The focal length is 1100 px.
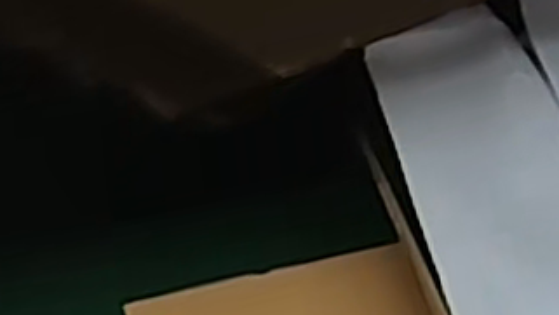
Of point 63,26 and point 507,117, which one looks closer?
point 507,117

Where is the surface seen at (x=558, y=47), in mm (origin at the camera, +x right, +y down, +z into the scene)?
(146, -57, 588)

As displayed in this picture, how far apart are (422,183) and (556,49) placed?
5.01 inches

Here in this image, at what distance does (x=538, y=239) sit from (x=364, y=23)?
16.7 centimetres

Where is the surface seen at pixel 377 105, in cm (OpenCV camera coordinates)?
(4.9, -2.6, 56.3)

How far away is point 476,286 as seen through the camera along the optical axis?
0.478 meters

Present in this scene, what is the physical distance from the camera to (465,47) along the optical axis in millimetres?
580

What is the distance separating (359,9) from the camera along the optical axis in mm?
608

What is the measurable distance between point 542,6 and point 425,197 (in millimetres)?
158

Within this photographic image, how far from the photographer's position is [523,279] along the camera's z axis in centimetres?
47.9

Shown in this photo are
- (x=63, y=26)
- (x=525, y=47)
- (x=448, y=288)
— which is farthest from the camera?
(x=63, y=26)

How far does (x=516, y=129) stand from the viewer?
53.1 centimetres

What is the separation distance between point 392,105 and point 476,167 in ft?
0.201

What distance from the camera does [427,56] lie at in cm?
56.9

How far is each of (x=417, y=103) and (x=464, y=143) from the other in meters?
0.036

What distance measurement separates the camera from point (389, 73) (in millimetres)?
568

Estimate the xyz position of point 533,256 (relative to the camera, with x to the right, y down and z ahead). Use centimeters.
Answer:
(11.1, 4.3, 48.5)

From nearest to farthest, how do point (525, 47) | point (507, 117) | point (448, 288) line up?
point (448, 288), point (507, 117), point (525, 47)

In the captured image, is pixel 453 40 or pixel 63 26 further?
pixel 63 26

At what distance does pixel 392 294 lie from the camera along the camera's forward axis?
1.743ft

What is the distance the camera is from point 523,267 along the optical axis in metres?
0.482

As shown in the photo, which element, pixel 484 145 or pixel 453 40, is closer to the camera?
pixel 484 145
